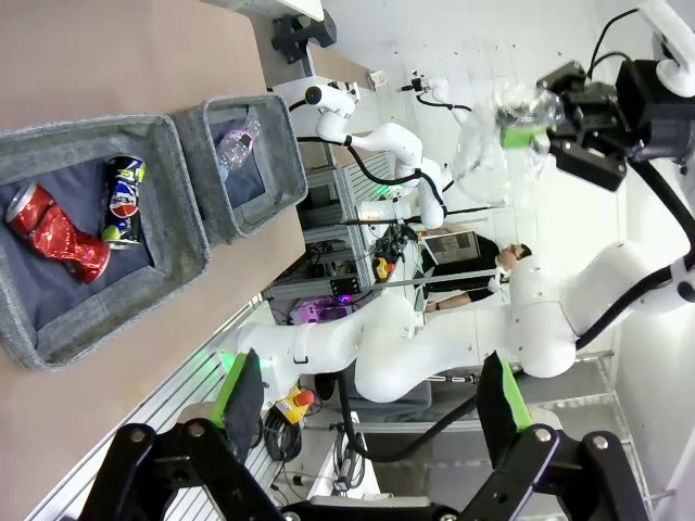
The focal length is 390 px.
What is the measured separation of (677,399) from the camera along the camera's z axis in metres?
2.128

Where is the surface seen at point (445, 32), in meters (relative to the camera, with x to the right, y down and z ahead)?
(0.846, -2.105, 3.067)

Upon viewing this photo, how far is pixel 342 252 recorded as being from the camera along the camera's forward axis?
211.6cm

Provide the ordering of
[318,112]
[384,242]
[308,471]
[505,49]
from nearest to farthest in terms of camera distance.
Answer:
1. [308,471]
2. [318,112]
3. [384,242]
4. [505,49]

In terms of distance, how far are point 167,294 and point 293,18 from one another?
3.182 metres

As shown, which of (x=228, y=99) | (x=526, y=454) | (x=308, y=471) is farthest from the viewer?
(x=308, y=471)

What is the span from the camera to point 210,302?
0.613 meters

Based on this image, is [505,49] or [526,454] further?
[505,49]

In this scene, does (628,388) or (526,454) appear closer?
(526,454)

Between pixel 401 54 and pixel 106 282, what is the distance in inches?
138.12

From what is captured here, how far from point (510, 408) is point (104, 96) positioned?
567mm

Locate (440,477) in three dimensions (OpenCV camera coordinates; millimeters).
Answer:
(761, 1817, 3015)

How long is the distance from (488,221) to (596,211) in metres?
1.089

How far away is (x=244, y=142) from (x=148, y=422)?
1.729ft

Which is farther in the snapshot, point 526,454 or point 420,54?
point 420,54

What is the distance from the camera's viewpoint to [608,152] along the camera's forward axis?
265 mm

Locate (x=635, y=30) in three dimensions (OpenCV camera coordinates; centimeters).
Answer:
(227.0, -187.7, 214.2)

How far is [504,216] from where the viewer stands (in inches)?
136.12

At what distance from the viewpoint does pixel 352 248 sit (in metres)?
1.953

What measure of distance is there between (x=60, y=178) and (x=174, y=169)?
0.155 meters

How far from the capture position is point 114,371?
418 mm

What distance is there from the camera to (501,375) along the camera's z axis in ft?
0.416

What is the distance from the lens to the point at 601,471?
0.258ft
